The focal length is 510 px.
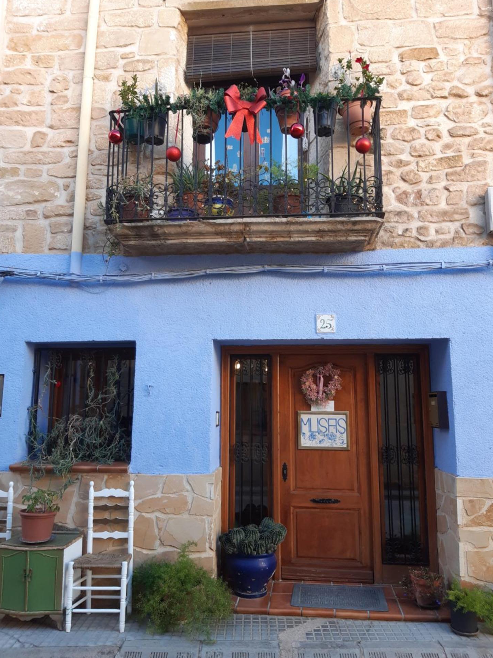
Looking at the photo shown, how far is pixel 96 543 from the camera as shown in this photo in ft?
14.5

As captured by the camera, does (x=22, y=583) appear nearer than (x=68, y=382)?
Yes

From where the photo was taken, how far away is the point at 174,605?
3.89m

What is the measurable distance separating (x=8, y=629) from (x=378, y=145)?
4.96 meters

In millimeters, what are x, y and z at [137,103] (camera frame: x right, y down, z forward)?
(-1060, -2177, 4972)

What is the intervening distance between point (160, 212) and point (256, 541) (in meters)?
3.03

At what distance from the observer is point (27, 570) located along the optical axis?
396cm

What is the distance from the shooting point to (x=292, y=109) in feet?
15.1

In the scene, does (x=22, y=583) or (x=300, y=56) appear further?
(x=300, y=56)

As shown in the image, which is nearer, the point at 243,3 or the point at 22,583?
the point at 22,583

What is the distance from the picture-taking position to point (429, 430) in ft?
15.9

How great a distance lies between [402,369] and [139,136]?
3317mm

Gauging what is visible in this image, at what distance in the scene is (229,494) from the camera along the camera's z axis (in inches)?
197

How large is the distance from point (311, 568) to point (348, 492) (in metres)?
0.78

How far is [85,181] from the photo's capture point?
488cm

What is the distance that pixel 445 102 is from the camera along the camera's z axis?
4.73 metres

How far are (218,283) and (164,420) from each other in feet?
4.26

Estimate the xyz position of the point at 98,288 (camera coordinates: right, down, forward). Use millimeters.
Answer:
(-1364, -376, 4747)

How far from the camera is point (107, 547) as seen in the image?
4.41 metres

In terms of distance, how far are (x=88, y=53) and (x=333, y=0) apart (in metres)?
2.48

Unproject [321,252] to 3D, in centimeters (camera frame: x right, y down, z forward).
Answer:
(67, -69, 460)
